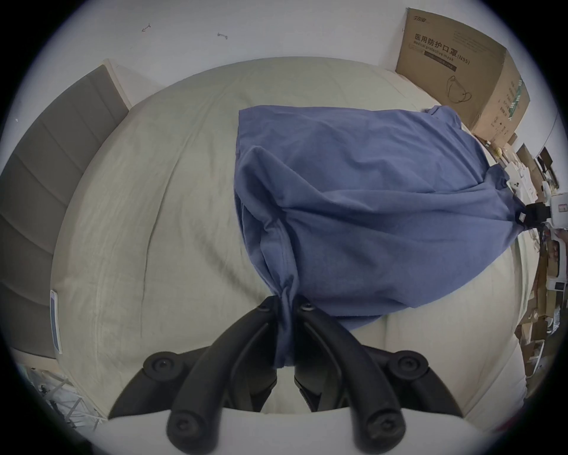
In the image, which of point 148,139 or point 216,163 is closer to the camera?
point 216,163

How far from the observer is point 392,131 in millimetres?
204

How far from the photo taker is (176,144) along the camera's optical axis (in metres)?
0.23

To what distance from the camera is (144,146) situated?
246mm

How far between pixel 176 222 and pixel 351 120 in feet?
0.93

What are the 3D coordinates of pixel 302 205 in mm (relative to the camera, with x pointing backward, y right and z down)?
(-139, 15, -19)

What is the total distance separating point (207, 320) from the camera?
125 millimetres

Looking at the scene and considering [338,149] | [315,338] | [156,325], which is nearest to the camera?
[315,338]

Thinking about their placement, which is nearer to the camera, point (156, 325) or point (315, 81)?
point (156, 325)

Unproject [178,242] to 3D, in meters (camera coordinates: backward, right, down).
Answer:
(-0.155, -0.112, 0.015)

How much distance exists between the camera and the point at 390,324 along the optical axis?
11.9 centimetres

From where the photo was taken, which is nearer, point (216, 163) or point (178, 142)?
point (216, 163)

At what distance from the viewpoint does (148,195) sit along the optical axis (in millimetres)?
186

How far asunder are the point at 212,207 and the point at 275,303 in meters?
0.12

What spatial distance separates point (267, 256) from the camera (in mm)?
129

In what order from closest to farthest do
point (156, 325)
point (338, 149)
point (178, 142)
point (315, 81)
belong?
point (156, 325)
point (338, 149)
point (178, 142)
point (315, 81)

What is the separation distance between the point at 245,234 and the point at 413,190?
0.19 meters

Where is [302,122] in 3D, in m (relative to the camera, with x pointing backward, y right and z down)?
(-0.212, 0.026, -0.152)

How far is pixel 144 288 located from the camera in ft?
0.45

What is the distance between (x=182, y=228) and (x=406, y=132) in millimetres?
356

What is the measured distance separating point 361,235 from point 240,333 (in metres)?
0.12

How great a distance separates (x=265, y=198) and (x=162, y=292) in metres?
0.14

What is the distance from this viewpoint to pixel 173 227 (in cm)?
16.3
